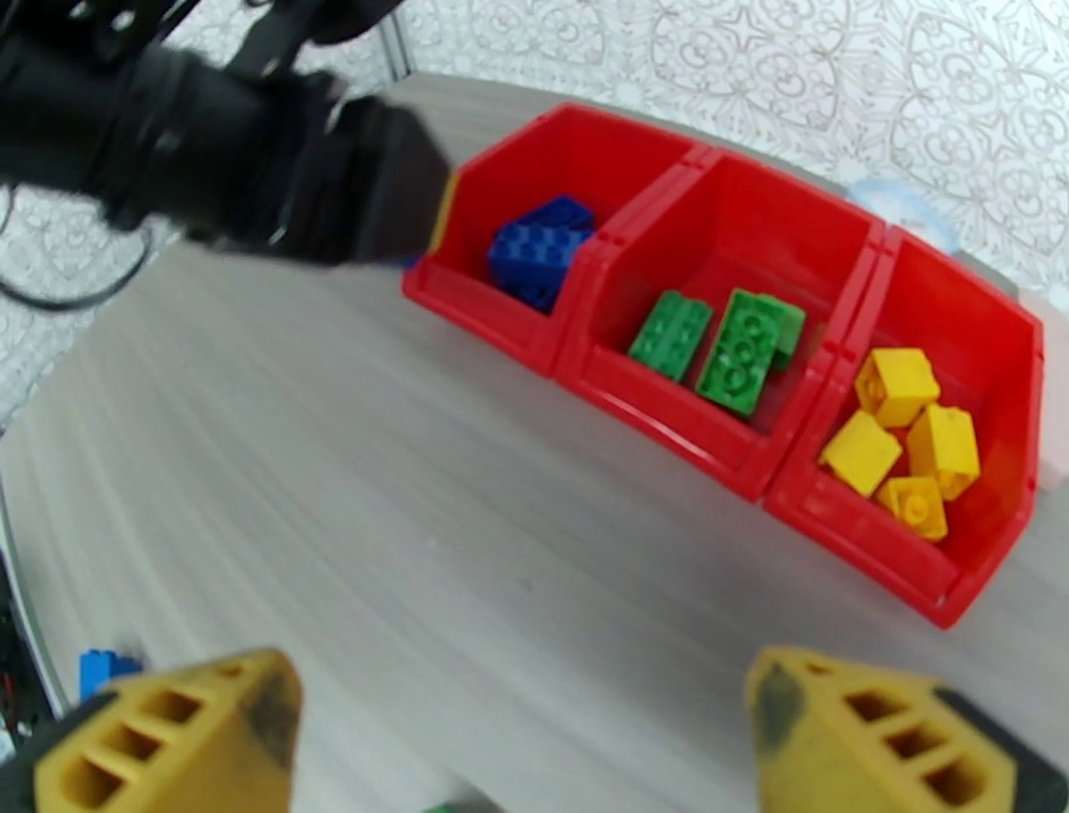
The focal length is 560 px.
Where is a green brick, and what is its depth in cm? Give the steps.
Position in the image: (670, 337)
Endpoints: (647, 320), (698, 347)
Size in the image = √((698 − 647)² + (347 − 320)²) = 58 px
Physical size ≈ 3.2 cm
Depth = focal length × physical size ÷ size in the image = 560 × 3.2 ÷ 58 = 30.9 cm
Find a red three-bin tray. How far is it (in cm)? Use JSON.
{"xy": [699, 221], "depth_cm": 31.5}
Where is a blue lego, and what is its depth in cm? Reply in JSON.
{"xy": [98, 665], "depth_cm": 21.2}
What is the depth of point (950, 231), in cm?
30.6
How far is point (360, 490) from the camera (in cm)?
29.6
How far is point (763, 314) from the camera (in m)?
0.283
